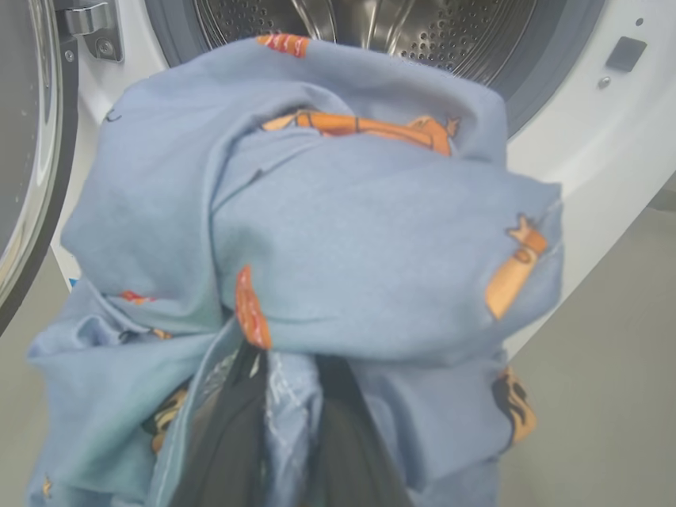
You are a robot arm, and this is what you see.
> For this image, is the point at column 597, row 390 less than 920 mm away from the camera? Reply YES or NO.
YES
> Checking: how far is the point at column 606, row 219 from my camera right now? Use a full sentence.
The range from the camera to the point at column 606, row 219 is 371 mm.
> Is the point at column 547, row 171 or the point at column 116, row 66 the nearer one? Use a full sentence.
Between the point at column 547, row 171 and the point at column 116, row 66, the one closer to the camera is the point at column 116, row 66.
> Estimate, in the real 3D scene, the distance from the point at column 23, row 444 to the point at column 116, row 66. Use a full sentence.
A straight line from the point at column 23, row 444 to the point at column 116, row 66 would be 419 mm long.
